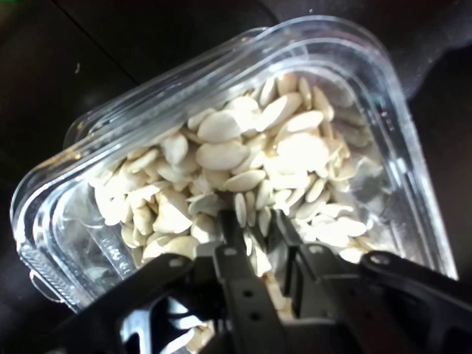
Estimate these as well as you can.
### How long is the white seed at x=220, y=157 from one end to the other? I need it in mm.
20 millimeters.

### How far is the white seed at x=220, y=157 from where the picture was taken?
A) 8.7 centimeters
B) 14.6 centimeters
B

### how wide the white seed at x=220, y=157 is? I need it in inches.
0.4 inches.

